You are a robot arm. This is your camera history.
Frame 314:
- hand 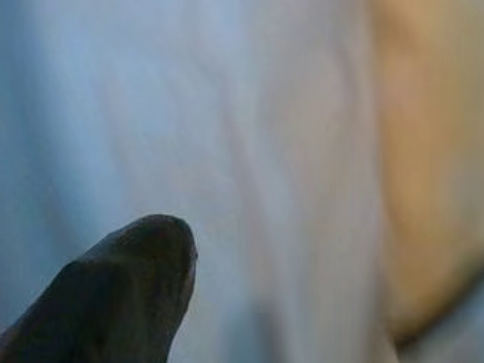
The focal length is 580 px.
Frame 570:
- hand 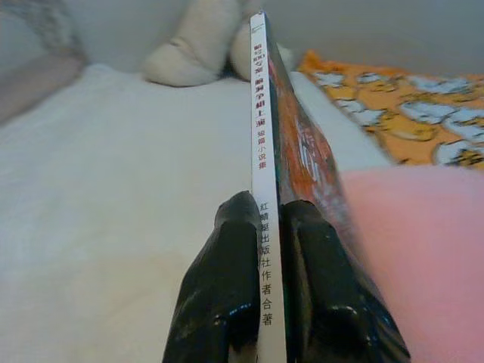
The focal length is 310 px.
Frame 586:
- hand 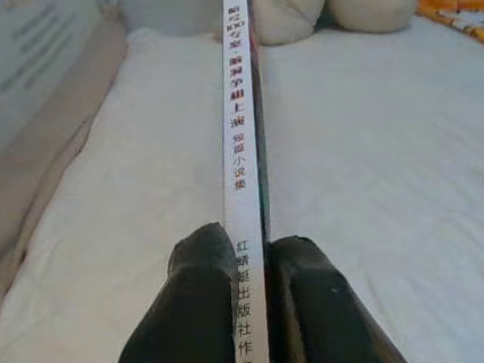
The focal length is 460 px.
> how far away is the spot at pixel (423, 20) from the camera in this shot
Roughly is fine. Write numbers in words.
one hundred twenty centimetres
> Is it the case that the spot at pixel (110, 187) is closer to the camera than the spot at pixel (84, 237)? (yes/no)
no
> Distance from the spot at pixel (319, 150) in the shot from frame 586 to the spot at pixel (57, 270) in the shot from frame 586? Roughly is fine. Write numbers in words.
thirty-eight centimetres
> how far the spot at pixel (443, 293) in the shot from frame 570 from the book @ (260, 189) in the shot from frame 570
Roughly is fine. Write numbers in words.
sixteen centimetres
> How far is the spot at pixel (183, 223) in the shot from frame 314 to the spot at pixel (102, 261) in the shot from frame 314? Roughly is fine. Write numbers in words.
four centimetres
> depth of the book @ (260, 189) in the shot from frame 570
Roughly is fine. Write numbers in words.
nine centimetres
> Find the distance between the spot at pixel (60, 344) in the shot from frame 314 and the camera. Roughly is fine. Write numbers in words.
seven centimetres
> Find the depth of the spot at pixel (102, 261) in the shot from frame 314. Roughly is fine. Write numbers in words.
eight centimetres
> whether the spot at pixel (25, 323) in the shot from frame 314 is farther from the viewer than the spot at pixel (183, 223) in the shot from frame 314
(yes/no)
no
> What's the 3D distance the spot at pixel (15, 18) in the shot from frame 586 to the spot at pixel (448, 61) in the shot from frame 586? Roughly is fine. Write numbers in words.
seventy-eight centimetres
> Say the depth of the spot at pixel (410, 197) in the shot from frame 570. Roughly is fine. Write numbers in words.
twenty-six centimetres
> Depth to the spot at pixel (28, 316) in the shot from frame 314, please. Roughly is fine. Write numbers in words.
seven centimetres
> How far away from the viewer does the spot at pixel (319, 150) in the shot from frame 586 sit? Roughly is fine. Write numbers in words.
sixty-four centimetres
